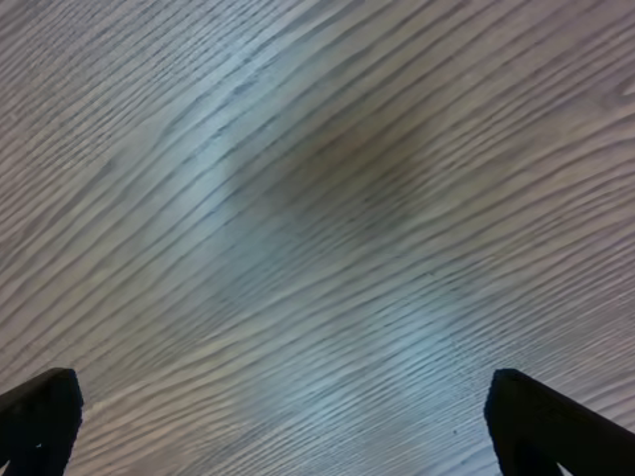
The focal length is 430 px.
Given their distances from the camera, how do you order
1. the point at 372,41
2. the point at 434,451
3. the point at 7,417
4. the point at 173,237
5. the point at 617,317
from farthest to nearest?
the point at 434,451
the point at 617,317
the point at 173,237
the point at 372,41
the point at 7,417

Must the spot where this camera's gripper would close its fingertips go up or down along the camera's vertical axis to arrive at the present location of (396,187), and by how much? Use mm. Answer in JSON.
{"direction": "up", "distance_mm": 63}

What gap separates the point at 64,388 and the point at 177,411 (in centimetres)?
21.8

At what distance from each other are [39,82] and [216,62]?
0.320 ft

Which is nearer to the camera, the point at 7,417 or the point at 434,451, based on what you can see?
the point at 7,417

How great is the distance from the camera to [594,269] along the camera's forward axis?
263 mm

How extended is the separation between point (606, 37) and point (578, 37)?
1.3 cm

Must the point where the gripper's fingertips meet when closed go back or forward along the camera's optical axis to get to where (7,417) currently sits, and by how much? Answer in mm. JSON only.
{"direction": "back", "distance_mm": 28}

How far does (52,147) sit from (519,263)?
0.903ft

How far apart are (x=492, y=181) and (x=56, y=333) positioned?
0.919ft

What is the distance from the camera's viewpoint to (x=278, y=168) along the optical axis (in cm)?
23.7

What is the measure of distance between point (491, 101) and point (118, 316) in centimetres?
24.8

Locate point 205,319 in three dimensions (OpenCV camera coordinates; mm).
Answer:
(-70, 51, 262)

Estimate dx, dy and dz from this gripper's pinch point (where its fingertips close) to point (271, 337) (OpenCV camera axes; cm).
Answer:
(-2.0, 2.8, 17.3)

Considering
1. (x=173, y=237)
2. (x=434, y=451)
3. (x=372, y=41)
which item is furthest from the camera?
(x=434, y=451)

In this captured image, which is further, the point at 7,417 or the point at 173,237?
the point at 173,237

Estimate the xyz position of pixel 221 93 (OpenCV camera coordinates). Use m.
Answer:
(-0.051, -0.077, 0.223)

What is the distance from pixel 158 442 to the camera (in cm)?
28.9

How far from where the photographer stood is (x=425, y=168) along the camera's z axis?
0.790 feet

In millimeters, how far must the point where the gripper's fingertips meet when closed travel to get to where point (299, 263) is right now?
160

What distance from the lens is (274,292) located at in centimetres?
25.9

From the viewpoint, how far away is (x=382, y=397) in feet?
0.931

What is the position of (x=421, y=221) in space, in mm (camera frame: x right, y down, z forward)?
(58, -9, 250)

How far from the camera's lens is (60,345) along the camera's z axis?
0.864 ft

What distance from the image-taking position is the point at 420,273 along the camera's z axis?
0.850 feet

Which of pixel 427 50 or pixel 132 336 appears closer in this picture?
pixel 427 50

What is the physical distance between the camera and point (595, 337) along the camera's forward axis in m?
0.277
